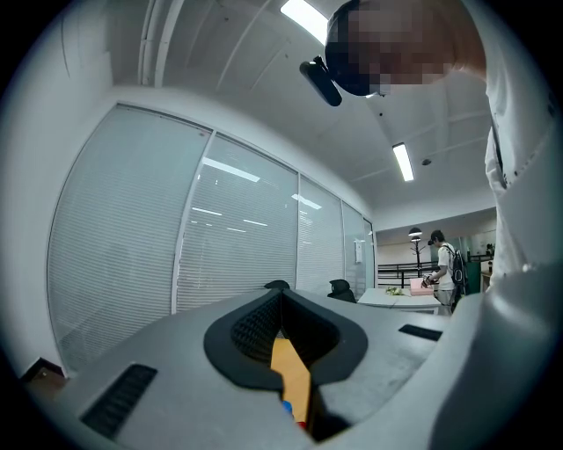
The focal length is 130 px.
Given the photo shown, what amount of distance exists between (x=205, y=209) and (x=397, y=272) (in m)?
5.10

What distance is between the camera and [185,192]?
84.7 cm

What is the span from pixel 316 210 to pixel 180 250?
5.137 ft

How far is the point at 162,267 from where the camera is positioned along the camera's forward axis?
680mm

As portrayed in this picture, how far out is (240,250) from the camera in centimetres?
104.7

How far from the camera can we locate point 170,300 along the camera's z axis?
2.182 ft

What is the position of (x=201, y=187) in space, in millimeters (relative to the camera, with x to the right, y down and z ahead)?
(-626, -292, 922)

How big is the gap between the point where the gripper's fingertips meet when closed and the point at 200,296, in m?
1.02

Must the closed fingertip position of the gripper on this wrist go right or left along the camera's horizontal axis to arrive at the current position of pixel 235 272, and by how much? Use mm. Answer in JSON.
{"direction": "left", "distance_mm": 374}

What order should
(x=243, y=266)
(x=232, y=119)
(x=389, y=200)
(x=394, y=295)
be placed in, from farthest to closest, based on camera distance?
1. (x=389, y=200)
2. (x=394, y=295)
3. (x=232, y=119)
4. (x=243, y=266)

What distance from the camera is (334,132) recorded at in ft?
6.95

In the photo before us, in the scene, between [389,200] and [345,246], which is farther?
[389,200]

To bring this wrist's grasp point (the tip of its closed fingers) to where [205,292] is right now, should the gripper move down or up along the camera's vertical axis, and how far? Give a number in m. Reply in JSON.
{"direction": "down", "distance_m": 0.435}

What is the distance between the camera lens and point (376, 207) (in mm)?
3563

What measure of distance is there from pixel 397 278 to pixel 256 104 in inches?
219.60

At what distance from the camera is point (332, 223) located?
6.433 feet

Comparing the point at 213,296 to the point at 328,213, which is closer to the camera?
the point at 213,296

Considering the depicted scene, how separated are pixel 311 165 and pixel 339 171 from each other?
96.9 cm

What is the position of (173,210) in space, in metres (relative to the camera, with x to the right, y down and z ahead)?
(-0.758, -0.103, 0.783)

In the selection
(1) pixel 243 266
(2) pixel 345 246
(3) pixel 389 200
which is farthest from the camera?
(3) pixel 389 200

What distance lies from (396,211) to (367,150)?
2.09 metres

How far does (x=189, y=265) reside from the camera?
0.80 m

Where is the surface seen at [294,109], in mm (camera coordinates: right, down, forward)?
(213, -1931, 1793)

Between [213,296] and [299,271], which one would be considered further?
[299,271]

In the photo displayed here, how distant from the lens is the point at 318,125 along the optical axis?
202.6cm

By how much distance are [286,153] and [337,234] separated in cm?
142.3

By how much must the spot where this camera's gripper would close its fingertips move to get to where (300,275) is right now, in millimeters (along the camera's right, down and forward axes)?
(198, 497, 1273)
